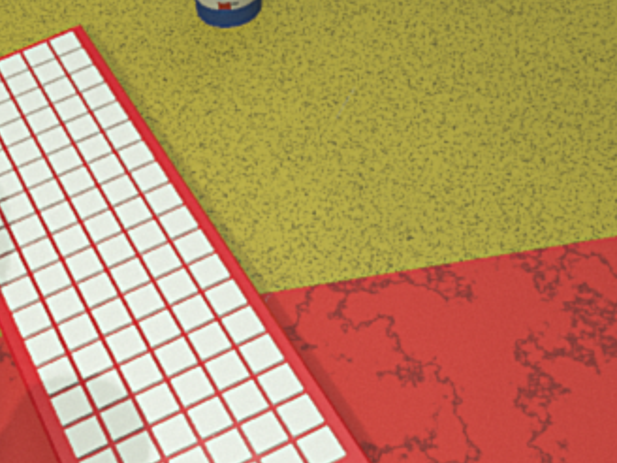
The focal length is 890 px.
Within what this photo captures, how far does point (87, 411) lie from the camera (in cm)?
41.4

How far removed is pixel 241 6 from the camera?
59.6 centimetres

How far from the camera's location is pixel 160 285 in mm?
460

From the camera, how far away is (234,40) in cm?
59.9

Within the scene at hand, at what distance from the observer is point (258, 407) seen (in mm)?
418

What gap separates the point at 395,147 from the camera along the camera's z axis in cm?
54.2

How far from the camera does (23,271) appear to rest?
463mm
